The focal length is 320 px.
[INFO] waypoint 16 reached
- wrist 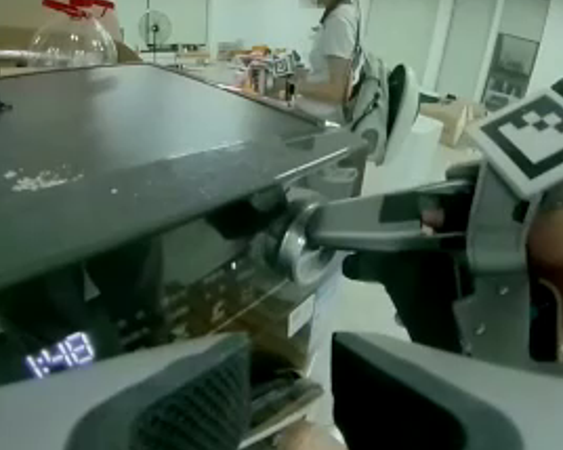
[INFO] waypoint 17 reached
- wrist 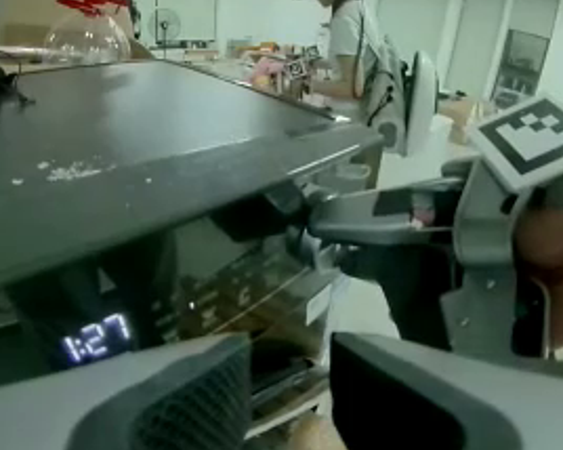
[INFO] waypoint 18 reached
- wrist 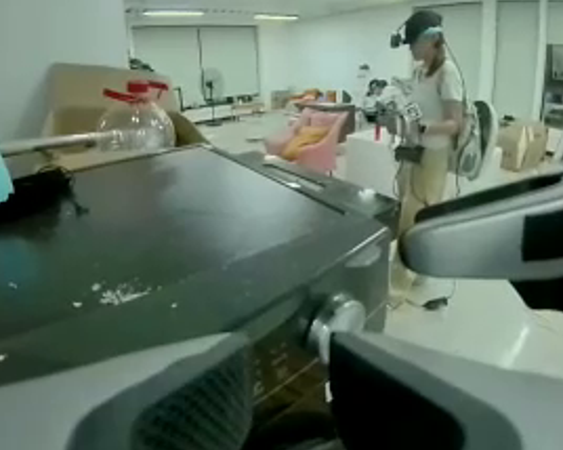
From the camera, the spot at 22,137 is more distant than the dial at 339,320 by 86 centimetres.
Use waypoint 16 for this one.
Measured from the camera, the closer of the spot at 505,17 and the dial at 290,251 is the dial at 290,251.
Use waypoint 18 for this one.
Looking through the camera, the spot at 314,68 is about 506 centimetres away.
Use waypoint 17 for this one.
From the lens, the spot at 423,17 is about 431 centimetres away.
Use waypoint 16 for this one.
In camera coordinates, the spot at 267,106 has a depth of 35 centimetres.
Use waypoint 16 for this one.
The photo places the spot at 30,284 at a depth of 11 centimetres.
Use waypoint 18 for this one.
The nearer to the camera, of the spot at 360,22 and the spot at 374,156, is the spot at 374,156.
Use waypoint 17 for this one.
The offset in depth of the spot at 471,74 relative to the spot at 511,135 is 413 centimetres.
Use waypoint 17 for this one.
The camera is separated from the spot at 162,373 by 8 centimetres.
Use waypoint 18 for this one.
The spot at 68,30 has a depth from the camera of 110 centimetres.
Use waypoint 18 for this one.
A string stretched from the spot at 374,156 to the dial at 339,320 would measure 298 centimetres.
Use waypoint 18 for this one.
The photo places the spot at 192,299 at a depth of 24 centimetres.
